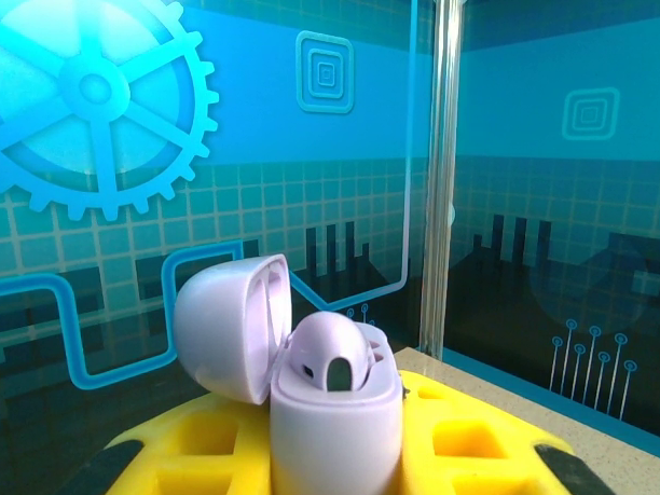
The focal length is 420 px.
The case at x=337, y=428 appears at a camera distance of 2.1in.
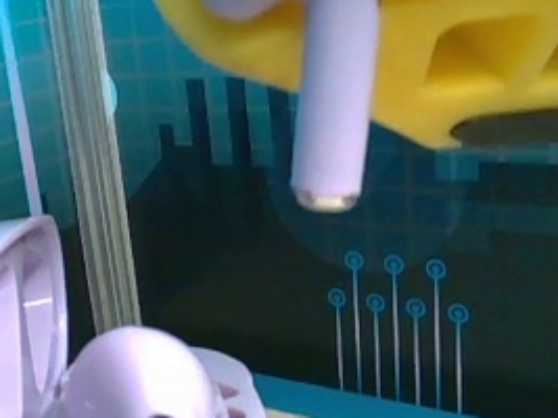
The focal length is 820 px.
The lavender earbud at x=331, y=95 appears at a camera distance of 2.7in.
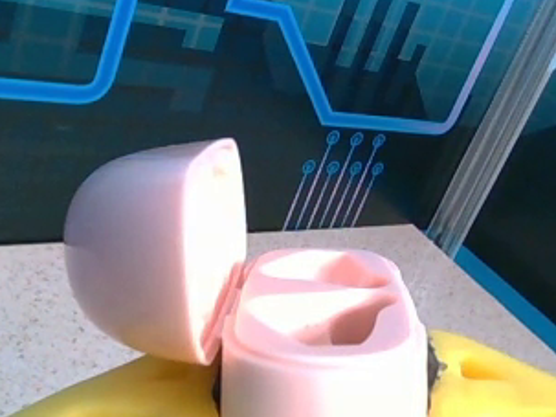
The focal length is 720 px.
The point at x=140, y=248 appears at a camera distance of 2.7in.
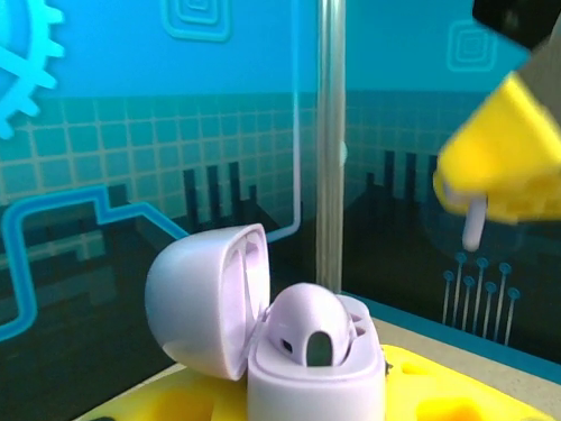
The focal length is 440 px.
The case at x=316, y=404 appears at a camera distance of 2.1in.
